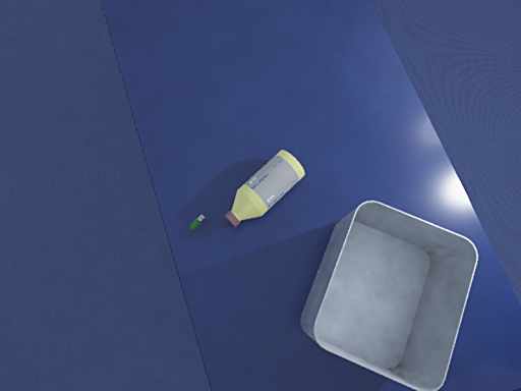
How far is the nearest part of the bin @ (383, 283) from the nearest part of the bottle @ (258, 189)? Approximately 109 mm.
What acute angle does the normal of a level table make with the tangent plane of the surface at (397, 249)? Approximately 90°.
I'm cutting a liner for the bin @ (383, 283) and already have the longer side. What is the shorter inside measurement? Approximately 192 mm.
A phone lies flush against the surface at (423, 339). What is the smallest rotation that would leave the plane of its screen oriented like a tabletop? Approximately 90°.
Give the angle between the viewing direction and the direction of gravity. Approximately 14°.
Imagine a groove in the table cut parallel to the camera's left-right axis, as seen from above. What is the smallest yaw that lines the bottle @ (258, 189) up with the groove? Approximately 44°.
